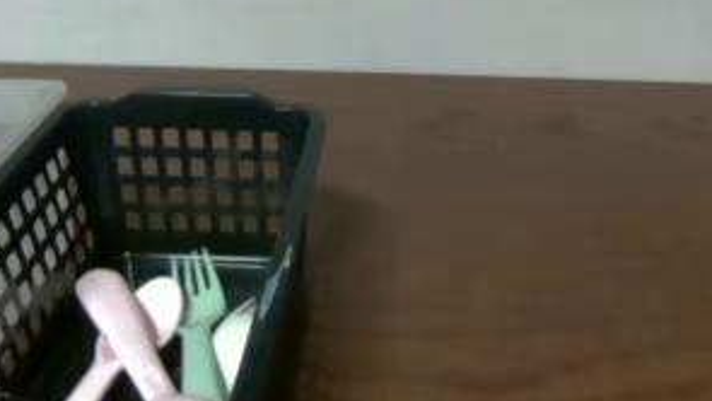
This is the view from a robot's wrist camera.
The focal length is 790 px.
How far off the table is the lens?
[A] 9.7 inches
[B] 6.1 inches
A
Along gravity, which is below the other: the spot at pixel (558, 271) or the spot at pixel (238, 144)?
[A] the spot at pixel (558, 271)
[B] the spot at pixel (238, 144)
A
